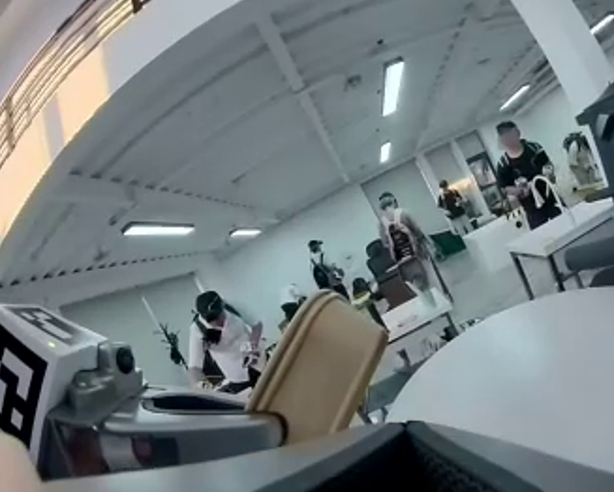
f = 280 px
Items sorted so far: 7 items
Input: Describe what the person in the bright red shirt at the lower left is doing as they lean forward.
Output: The person leaning forward at the lower left is wearing a white shirt, not a red one.
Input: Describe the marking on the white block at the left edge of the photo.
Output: It has a bold black-and-white square pattern, like a fiducial marker.
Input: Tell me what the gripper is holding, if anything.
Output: Nothing that can be clearly seen
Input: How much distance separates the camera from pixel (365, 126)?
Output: Its depth is about 4.26 m.
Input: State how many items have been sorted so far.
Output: 7 items
